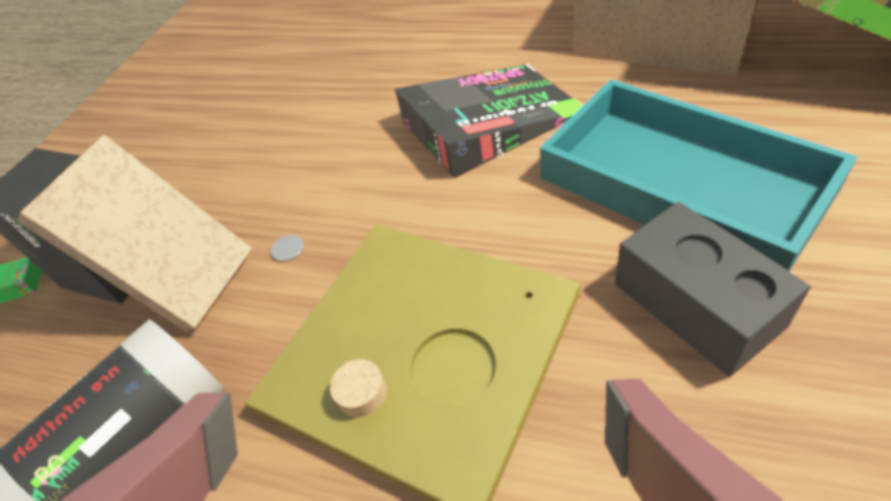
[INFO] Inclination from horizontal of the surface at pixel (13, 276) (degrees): 1 deg
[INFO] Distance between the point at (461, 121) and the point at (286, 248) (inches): 5 inches
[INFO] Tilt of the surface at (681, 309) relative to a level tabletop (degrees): 90 deg
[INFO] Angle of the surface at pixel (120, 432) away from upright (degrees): 36 deg
